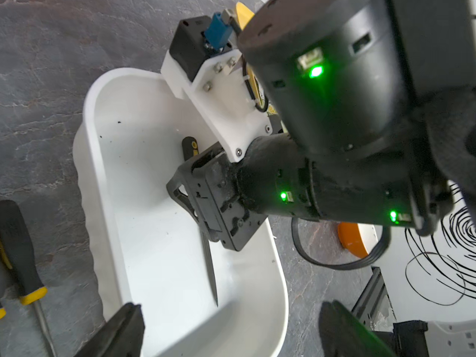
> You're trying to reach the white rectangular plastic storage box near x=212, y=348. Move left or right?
left
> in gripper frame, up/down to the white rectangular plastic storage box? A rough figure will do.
down by 162 mm
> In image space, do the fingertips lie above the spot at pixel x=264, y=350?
yes
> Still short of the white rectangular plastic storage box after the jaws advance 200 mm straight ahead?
no
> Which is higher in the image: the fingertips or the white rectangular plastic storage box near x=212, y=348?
the fingertips
